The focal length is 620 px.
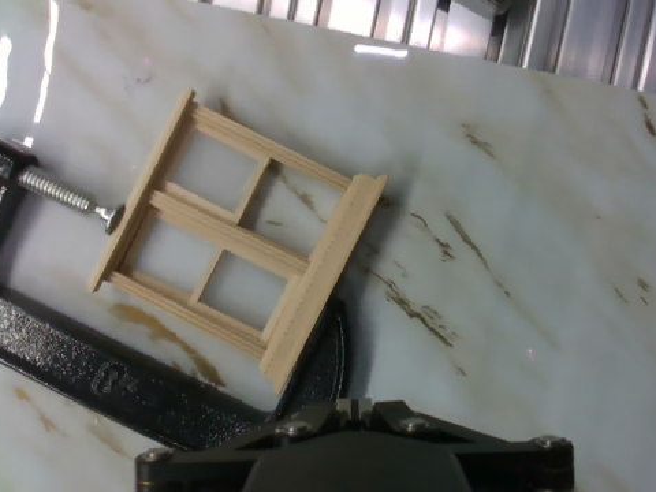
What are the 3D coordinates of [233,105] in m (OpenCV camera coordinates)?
(-0.065, -0.096, 0.429)

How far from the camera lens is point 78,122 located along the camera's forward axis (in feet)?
1.435

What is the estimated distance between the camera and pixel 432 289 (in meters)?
0.422

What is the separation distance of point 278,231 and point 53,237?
15.4 cm

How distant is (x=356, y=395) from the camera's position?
42.8 centimetres

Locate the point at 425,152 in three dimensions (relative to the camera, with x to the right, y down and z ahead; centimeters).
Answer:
(6.7, -6.4, 42.0)

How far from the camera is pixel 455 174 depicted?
419mm

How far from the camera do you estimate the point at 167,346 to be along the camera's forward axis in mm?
436

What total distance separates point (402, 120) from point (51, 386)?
0.295 m

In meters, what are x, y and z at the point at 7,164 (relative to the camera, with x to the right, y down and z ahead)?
(-0.207, -0.053, 0.415)

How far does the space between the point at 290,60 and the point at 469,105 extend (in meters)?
0.127

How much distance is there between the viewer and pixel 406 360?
1.392 ft

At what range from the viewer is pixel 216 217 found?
419 millimetres

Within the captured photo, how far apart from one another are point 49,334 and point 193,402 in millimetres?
105

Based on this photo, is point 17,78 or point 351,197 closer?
point 351,197

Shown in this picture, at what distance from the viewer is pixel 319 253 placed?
41.3 centimetres

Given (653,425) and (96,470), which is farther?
(96,470)

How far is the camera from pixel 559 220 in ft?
1.359

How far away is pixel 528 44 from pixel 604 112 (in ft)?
0.230

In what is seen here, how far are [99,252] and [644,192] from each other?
0.376m
